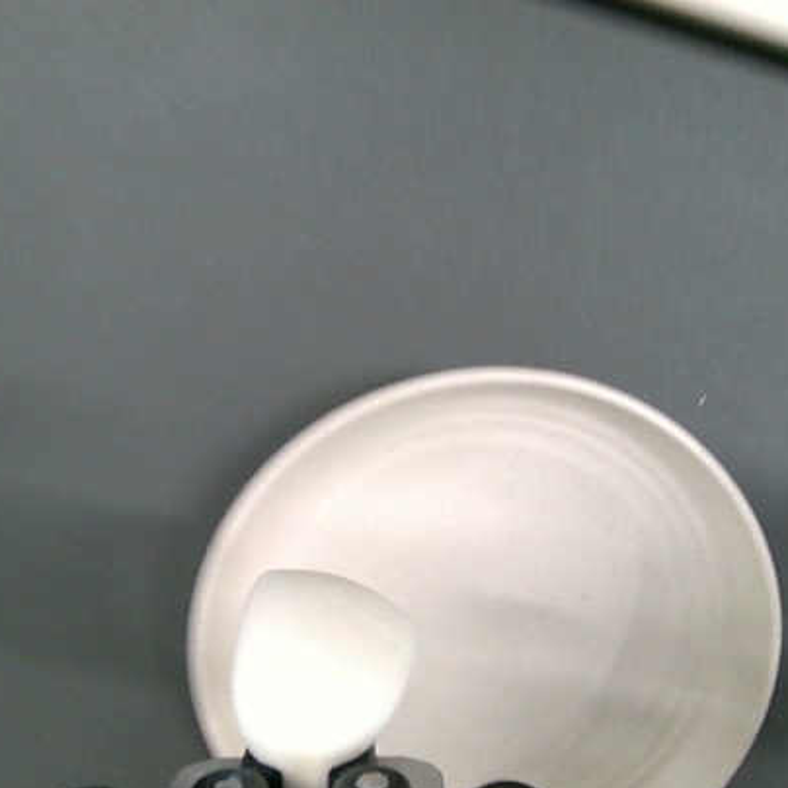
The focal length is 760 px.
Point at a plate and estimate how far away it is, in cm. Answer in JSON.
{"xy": [572, 554], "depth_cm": 27.4}
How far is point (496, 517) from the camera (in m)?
0.270
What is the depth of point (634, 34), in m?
0.237
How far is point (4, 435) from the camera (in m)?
0.267
